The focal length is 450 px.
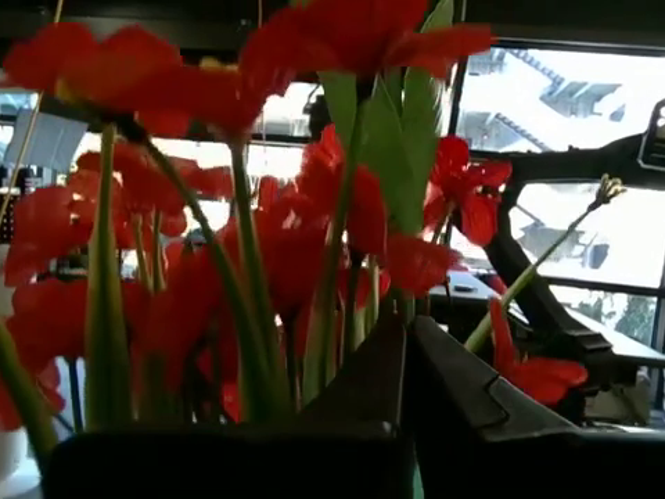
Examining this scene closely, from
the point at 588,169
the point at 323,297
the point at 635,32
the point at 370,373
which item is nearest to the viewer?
the point at 370,373

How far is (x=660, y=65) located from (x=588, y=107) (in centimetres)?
52.6

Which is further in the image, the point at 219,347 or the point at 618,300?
the point at 618,300

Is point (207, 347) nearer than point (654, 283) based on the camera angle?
Yes

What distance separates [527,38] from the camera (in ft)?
9.809

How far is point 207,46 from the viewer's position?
3140 mm

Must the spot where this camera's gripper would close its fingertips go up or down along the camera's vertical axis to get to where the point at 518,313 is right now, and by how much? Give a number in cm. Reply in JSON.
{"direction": "down", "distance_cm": 7.0}

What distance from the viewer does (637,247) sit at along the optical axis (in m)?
3.043

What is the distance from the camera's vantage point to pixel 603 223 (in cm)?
310.6

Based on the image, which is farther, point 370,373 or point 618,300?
point 618,300

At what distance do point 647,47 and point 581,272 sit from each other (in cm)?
156.9

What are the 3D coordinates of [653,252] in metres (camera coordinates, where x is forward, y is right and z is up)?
(3.016, 2.275, -0.025)

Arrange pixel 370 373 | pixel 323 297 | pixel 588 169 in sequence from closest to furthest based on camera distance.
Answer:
pixel 370 373, pixel 323 297, pixel 588 169

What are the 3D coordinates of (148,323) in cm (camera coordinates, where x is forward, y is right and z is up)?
(11.6, -4.6, -1.9)

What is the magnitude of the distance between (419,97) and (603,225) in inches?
140.19

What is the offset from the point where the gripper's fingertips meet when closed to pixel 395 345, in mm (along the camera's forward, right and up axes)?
(-26, -6, 2)

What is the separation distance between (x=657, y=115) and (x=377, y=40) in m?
0.364

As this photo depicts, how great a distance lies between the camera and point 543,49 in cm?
308.0

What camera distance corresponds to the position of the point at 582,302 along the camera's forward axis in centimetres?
315.9

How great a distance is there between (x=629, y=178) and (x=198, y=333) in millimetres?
503

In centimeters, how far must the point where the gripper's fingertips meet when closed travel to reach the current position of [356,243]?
2.6

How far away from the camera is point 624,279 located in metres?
3.077

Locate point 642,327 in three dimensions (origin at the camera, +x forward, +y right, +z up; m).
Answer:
(3.057, 2.225, -0.563)

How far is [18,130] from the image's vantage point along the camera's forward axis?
9.642 feet

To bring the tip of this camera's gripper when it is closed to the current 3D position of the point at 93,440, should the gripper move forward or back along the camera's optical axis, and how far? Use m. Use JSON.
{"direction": "back", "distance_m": 0.071}

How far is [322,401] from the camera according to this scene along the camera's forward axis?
6.4 cm

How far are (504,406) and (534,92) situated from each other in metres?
3.586
